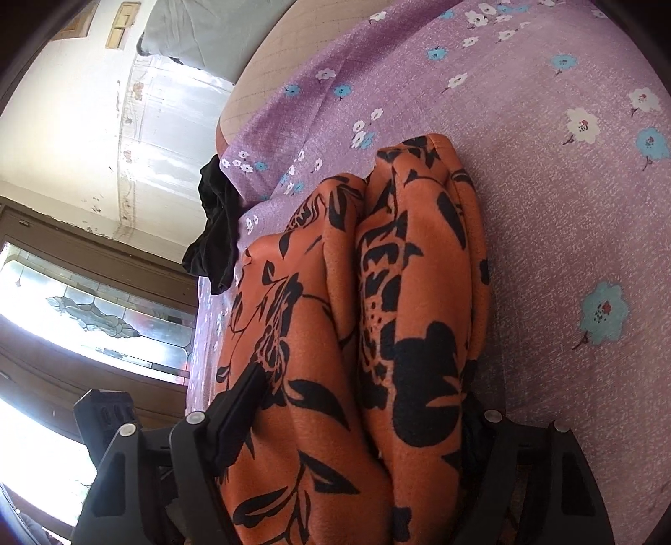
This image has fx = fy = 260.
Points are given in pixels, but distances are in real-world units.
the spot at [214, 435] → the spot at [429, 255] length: 3.5 inches
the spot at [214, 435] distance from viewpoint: 2.6 inches
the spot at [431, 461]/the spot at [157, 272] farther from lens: The spot at [157, 272]
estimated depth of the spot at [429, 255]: 3.0 inches
